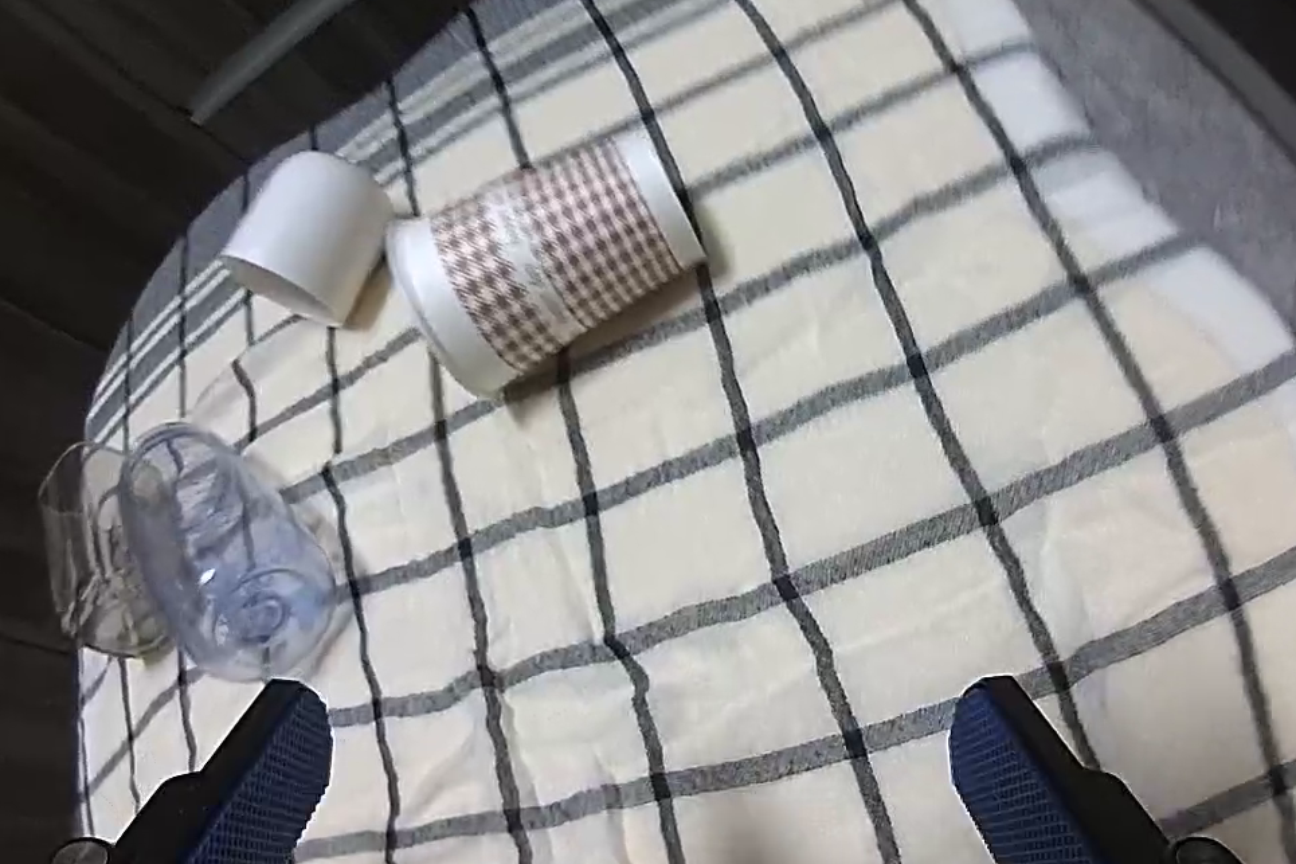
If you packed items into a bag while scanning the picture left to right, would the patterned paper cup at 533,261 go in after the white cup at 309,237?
yes
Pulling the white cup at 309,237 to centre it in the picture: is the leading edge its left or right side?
right
